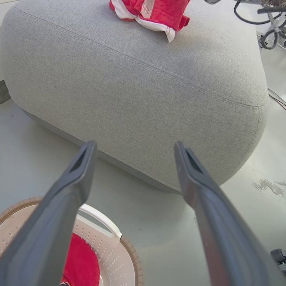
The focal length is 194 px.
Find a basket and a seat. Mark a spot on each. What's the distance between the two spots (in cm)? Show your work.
Basket: pixel (109, 254), depth ≈ 31.9 cm
Seat: pixel (132, 79), depth ≈ 30.6 cm
Difference across the image ≈ 29.1 cm
Depth difference = 31.9 - 30.6 = 1.3 cm
Total distance = sqrt(difference across the image^2 + depth difference^2) = sqrt(29.1^2 + 1.3^2) = 29.1 cm
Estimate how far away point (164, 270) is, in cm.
39.5
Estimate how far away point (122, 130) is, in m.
0.357
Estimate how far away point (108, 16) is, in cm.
33.9
